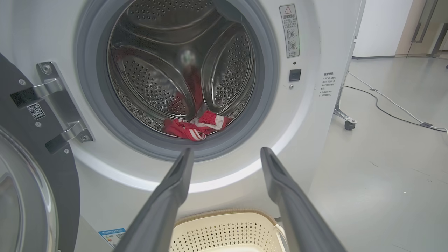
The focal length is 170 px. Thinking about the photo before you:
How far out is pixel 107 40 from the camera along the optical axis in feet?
0.837

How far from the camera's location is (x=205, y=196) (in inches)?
16.96

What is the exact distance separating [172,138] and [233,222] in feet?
0.921

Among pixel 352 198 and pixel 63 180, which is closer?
pixel 63 180

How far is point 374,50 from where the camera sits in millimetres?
2327

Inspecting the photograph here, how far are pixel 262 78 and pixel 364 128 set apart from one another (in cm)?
102.3

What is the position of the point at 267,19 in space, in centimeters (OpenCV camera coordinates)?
(6.6, -17.6, 25.8)

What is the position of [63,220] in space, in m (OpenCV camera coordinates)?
(-0.239, 0.129, 0.238)

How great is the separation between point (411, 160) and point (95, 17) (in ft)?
4.020

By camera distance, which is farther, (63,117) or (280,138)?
(280,138)

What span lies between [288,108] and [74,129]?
392 mm

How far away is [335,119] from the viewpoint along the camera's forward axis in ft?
3.542

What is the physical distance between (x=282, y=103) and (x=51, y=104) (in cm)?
38.4

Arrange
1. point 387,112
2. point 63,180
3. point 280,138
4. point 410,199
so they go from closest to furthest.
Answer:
point 63,180, point 280,138, point 410,199, point 387,112

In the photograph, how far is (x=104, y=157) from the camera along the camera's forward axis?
1.112ft

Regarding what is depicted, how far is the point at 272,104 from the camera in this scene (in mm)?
341

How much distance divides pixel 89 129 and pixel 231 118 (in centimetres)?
28.6

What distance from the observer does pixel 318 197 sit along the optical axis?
0.669 m

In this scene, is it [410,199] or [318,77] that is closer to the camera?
[318,77]

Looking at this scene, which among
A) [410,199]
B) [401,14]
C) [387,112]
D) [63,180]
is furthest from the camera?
[401,14]

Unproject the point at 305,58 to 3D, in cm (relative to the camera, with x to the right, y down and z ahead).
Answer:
(14.1, -13.2, 29.5)

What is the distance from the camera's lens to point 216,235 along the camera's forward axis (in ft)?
1.578

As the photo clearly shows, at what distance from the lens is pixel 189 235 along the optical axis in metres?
0.472
